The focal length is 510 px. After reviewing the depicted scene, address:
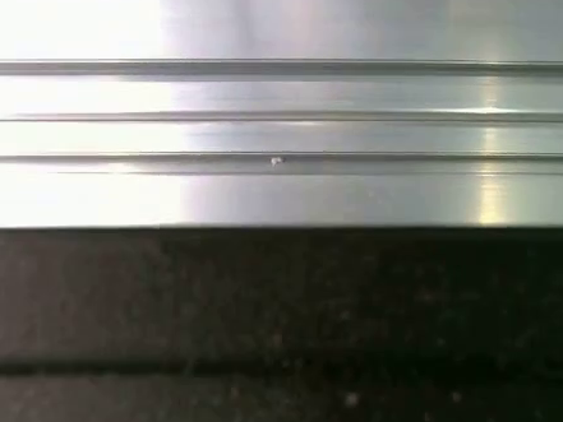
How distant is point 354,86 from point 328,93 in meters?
0.011

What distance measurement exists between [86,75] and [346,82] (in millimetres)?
108

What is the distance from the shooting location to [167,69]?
21.9cm

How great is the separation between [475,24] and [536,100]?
0.041 m

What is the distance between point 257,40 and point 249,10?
13mm

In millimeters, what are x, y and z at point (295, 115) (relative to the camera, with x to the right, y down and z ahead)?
(6, -39, 212)

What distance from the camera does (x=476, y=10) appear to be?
0.707ft

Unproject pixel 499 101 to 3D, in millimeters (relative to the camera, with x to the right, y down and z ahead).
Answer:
(91, -46, 208)

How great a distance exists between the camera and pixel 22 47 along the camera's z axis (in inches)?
8.87

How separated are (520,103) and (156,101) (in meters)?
0.151

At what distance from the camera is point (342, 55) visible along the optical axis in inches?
8.49

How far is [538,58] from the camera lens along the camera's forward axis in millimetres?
210

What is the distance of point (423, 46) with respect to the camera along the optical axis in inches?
8.44

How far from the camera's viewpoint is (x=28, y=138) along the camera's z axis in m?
0.215

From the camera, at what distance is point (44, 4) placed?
8.98 inches

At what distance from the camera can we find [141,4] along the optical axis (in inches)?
8.87

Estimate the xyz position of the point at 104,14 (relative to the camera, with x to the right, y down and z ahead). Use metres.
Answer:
(-0.074, -0.082, 0.225)

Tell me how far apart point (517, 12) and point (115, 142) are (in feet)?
0.580
